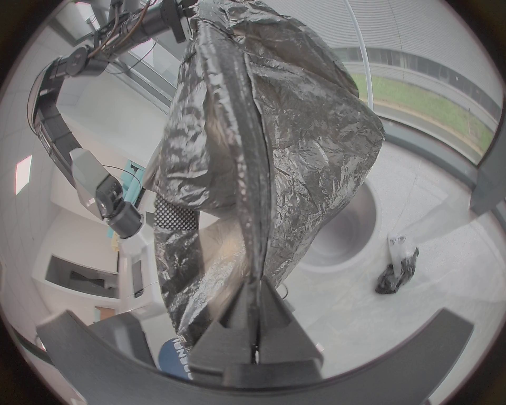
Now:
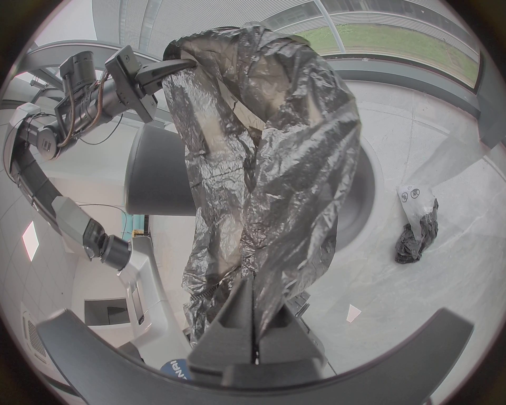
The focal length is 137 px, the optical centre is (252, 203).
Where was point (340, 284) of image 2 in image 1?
[323, 304]
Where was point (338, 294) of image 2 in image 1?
[320, 314]
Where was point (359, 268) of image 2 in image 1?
[342, 293]
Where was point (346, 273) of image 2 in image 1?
[330, 295]
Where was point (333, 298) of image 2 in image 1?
[314, 317]
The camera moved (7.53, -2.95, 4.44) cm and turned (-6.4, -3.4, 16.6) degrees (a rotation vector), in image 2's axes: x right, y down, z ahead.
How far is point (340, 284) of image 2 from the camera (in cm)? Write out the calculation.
In image 1: (323, 304)
Lens distortion: too large to triangulate
Depth ≈ 32.4 cm
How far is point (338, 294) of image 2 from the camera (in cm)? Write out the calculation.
In image 1: (320, 314)
Lens distortion: too large to triangulate
Depth ≈ 32.1 cm
